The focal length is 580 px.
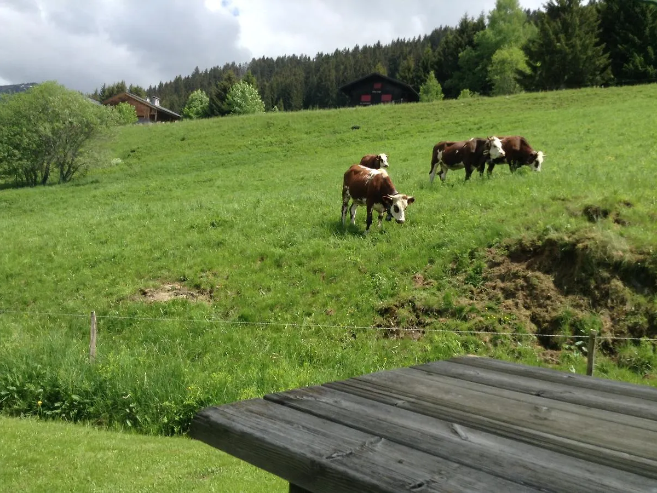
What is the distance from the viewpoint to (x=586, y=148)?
68.1 ft

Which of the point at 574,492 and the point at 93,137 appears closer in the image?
the point at 574,492

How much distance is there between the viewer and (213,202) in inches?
856

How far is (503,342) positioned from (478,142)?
10.3 metres

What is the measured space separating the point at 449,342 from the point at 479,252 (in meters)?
2.67

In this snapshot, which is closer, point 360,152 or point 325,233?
point 325,233

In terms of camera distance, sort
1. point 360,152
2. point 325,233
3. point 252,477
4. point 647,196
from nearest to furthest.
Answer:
1. point 252,477
2. point 647,196
3. point 325,233
4. point 360,152

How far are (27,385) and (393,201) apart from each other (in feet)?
28.7

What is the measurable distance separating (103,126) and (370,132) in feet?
59.5

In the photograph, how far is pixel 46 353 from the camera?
9.28m

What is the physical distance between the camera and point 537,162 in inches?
699

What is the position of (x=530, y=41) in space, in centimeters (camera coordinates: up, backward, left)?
(2211, -6240, -2182)

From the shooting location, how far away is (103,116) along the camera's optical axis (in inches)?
1547

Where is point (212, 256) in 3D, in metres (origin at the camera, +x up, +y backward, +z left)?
(-0.26, -14.72, 2.95)

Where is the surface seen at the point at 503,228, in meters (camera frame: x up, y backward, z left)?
(0.36, -11.73, -3.57)

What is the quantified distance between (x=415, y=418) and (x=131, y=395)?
6.73 m

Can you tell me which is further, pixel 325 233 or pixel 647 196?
pixel 325 233

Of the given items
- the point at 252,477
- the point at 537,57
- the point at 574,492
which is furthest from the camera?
the point at 537,57

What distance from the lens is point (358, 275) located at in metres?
12.2

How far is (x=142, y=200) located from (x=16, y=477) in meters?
21.7

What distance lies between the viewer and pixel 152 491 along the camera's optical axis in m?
5.31

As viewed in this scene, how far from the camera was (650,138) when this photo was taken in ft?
66.0

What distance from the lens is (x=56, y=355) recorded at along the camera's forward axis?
9.13 meters
